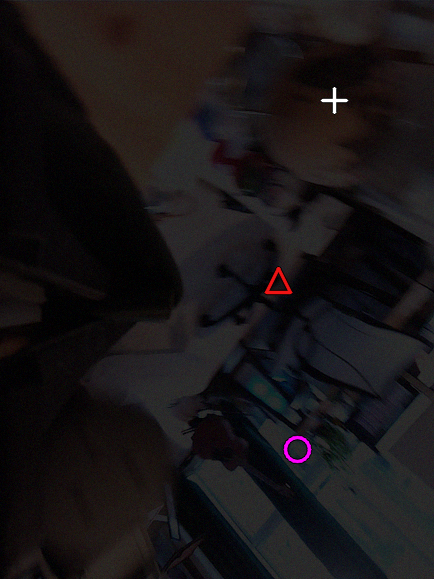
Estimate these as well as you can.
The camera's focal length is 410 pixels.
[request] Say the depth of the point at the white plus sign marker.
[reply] I'd say 0.71 m.
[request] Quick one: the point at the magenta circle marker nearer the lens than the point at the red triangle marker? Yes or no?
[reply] no
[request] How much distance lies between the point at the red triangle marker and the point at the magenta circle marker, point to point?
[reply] About 2.25 m.
